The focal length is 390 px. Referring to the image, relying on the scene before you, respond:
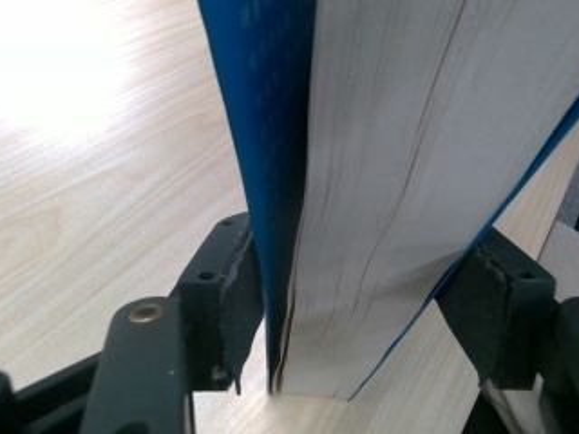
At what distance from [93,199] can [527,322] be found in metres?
0.251

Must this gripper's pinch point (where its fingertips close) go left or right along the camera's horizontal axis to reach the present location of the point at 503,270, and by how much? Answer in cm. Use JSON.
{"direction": "right", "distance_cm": 2.4}

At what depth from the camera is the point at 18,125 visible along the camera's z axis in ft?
0.929

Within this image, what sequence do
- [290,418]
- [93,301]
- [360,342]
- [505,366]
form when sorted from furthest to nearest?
[93,301]
[290,418]
[360,342]
[505,366]

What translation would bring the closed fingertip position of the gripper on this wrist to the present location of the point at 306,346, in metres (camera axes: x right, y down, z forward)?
(-0.010, 0.039, 0.029)

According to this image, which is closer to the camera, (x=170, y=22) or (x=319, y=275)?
(x=319, y=275)

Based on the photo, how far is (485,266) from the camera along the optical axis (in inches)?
2.86

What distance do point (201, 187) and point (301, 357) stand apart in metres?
0.152

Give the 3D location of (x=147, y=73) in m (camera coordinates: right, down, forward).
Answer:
(-0.117, -0.120, 0.332)

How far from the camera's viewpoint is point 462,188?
6.1 cm

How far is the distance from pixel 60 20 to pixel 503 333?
1.419 ft

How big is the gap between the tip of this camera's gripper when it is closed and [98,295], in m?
0.164

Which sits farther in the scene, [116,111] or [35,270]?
[116,111]

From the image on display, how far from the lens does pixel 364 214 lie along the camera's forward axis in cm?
6.8

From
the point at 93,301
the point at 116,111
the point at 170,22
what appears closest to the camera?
the point at 93,301

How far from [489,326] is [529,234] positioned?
0.242 meters

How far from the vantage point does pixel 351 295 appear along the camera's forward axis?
0.089m

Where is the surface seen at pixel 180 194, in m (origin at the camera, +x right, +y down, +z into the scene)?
(-0.072, -0.015, 0.263)

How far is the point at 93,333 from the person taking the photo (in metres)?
0.207

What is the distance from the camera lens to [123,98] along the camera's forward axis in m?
0.311

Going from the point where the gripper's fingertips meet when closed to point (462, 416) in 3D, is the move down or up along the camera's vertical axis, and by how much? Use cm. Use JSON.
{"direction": "down", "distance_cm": 9.6}

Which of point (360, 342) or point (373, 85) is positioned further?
point (360, 342)

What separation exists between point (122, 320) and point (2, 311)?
18.9 cm

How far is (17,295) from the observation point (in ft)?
0.704

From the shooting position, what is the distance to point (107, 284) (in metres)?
0.223

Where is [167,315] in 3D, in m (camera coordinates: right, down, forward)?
(-0.020, 0.016, 0.067)
